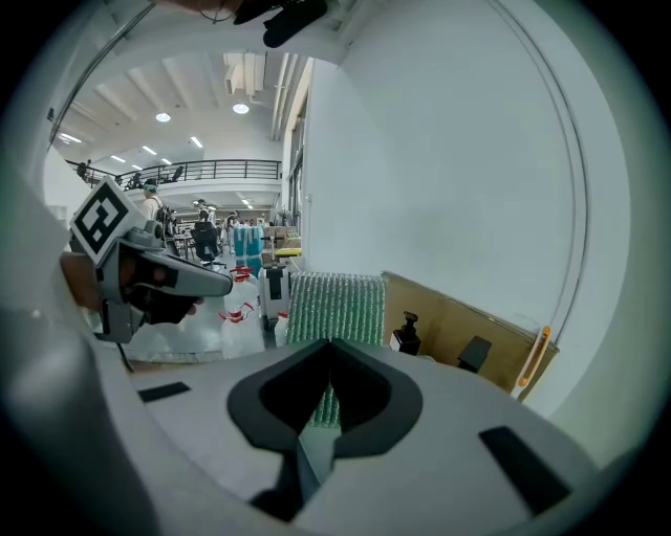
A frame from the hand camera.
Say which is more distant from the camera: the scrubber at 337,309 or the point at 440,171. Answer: the point at 440,171
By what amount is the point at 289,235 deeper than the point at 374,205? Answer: about 214.4 cm
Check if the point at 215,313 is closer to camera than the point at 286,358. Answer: no
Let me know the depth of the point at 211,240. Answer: about 253.1 cm
